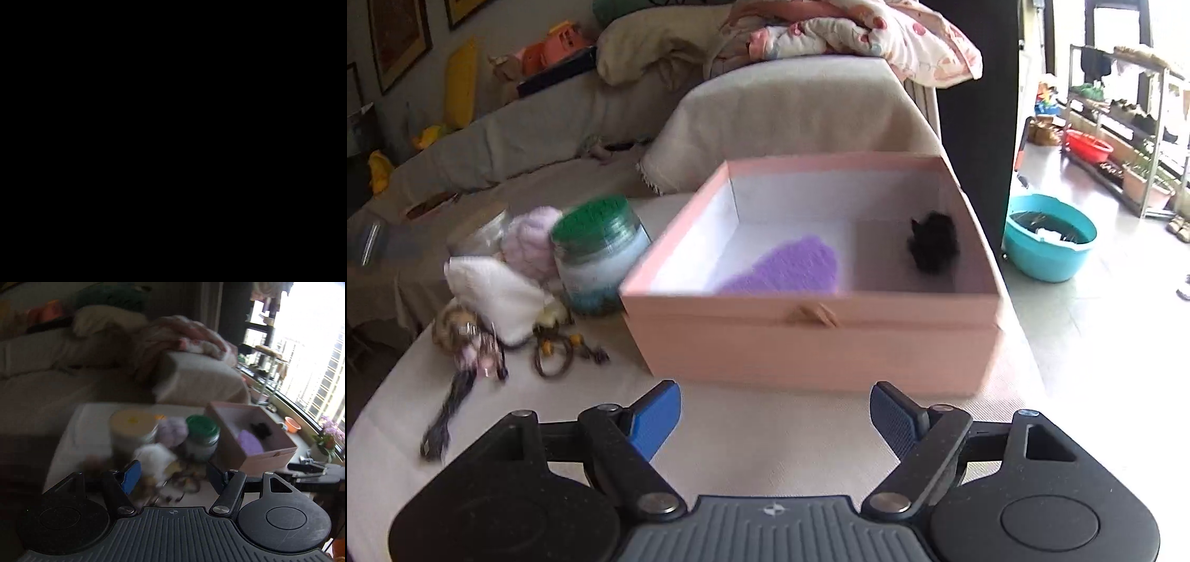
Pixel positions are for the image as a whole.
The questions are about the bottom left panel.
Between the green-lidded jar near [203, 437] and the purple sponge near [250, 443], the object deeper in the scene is the purple sponge.
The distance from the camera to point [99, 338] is 30.9 in.
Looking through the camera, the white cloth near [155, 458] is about 9.0 in away.
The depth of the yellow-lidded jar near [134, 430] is 8.4 in.
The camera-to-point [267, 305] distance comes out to 52.5 in.
